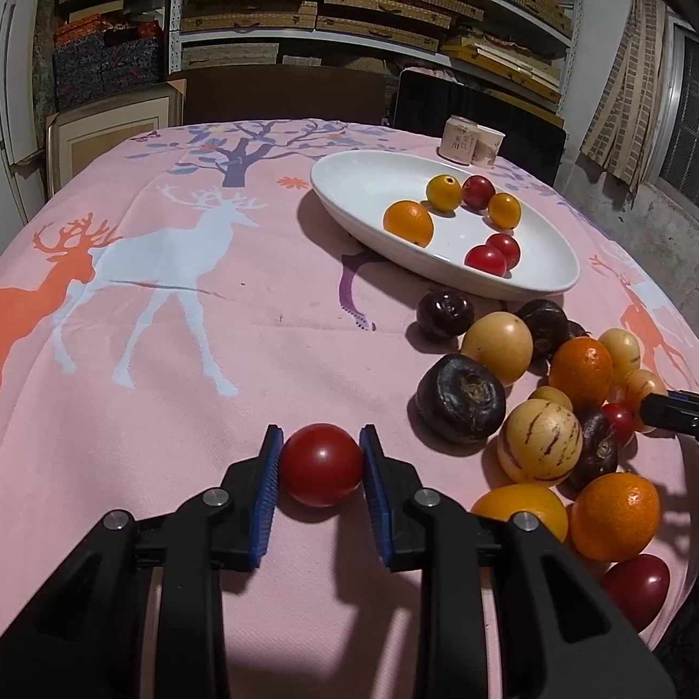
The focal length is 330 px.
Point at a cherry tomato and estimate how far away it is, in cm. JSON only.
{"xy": [320, 469], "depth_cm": 10.0}
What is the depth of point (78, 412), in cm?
11.9
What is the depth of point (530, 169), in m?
1.270
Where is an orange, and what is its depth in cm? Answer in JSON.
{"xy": [583, 370], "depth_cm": 13.3}
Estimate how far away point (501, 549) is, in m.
0.061
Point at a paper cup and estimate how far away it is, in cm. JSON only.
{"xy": [490, 139], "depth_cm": 47.3}
